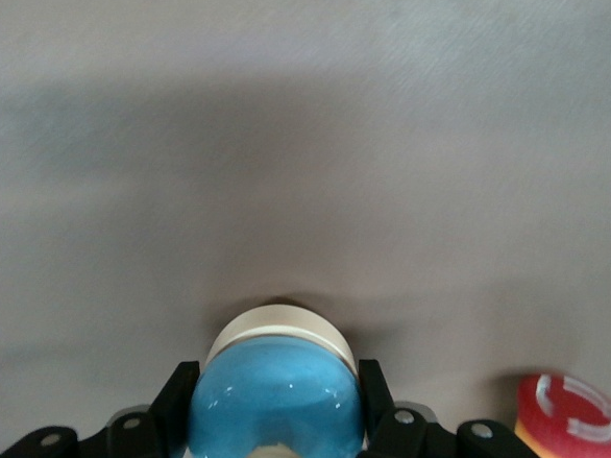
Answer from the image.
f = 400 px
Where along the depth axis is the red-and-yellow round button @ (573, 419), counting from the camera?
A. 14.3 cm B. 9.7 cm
A
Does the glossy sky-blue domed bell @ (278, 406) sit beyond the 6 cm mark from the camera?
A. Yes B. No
A
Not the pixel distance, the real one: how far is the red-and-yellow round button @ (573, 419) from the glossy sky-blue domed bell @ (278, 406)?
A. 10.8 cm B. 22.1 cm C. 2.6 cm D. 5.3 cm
A
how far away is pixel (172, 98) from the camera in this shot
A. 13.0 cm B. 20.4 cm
A
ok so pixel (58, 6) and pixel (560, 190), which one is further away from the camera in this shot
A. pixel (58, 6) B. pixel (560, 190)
B
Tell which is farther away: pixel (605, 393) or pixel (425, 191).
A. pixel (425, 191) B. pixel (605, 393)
B
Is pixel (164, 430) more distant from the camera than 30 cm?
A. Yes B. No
B
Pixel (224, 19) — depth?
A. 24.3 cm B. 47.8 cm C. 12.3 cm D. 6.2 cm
C
